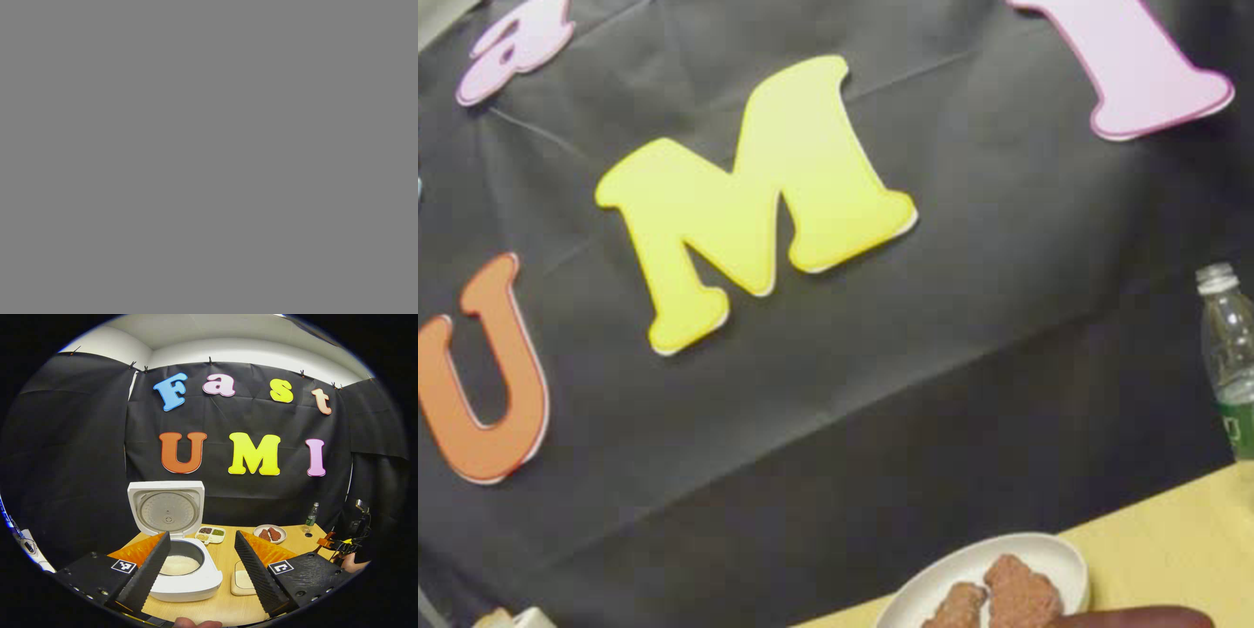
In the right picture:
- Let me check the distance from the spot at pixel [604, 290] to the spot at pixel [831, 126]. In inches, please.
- around 14.1 in
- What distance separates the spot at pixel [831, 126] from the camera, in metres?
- around 0.712 m
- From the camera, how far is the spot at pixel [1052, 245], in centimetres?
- around 61.0 cm
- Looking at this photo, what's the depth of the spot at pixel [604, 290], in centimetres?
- around 77.4 cm
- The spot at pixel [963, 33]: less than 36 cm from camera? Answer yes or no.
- no
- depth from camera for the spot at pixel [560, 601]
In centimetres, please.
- around 77.2 cm
